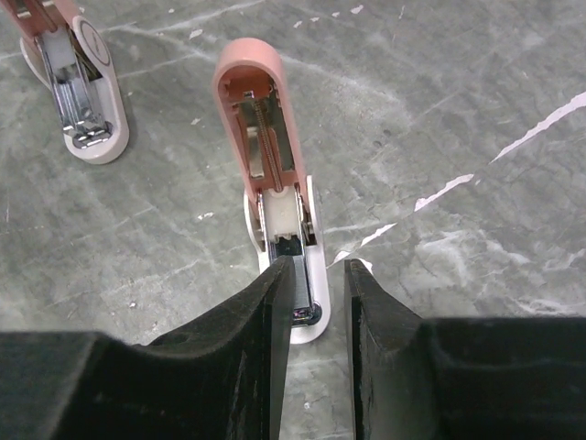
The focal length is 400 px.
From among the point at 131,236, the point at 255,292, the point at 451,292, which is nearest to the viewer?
the point at 255,292

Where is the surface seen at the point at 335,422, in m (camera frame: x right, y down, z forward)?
(0.017, 0.080, 0.157)

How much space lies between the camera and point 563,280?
0.154 metres

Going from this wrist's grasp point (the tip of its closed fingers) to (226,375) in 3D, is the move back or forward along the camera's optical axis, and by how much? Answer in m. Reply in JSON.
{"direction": "back", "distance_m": 0.086}

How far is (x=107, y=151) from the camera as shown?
0.190m

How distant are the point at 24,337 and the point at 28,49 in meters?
0.199

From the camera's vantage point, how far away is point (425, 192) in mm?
171

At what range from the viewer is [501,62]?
0.585ft

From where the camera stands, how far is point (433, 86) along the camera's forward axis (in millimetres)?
181

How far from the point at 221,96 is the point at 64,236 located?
116mm

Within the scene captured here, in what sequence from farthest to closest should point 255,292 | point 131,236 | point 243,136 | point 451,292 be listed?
point 131,236, point 451,292, point 243,136, point 255,292

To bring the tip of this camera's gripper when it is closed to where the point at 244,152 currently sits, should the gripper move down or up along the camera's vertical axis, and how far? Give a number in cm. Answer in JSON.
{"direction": "up", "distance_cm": 4.2}

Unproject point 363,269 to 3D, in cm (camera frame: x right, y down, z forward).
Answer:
(2.2, 1.6, 12.5)

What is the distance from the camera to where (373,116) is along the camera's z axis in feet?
0.597

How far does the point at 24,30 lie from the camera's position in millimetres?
186

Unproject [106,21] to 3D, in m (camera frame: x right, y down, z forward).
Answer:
(-0.097, -0.104, 0.216)

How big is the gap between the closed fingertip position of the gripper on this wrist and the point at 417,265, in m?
0.046

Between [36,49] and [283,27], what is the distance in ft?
0.371

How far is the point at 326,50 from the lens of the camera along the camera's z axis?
193 mm

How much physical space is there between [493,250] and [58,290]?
0.630 feet

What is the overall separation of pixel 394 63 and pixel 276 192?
3.51 inches

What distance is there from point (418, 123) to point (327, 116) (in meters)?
0.043

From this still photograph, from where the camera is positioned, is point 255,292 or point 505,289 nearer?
point 255,292

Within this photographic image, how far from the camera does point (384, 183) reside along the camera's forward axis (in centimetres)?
17.4

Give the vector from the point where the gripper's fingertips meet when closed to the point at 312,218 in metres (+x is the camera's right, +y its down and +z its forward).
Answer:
(-0.002, -0.019, 0.003)

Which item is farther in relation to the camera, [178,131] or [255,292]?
[178,131]

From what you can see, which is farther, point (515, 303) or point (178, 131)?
point (178, 131)
